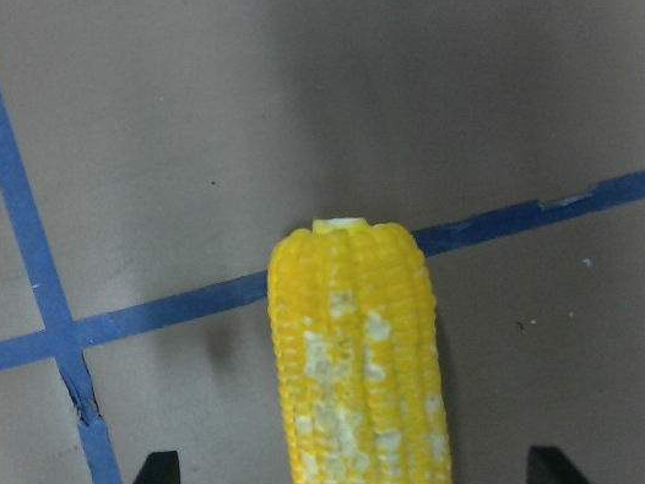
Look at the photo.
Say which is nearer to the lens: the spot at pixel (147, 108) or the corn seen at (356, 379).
the corn seen at (356, 379)

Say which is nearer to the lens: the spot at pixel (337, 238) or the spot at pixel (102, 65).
the spot at pixel (337, 238)

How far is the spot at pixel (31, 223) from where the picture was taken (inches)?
about 7.6 inches

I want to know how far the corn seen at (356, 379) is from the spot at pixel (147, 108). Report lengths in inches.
about 4.5 inches

